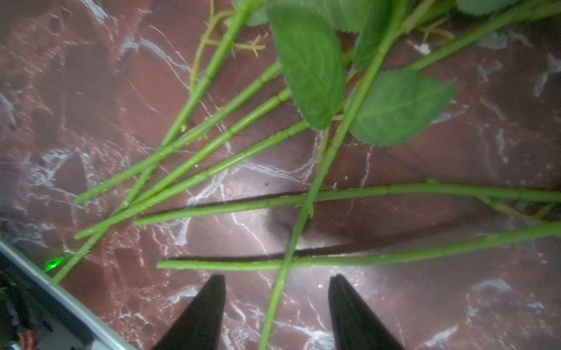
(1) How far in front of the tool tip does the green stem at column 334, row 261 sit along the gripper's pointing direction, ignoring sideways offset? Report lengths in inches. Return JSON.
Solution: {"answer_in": 0.9}
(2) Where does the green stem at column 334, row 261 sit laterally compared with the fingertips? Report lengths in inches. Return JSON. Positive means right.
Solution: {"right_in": 1.4}
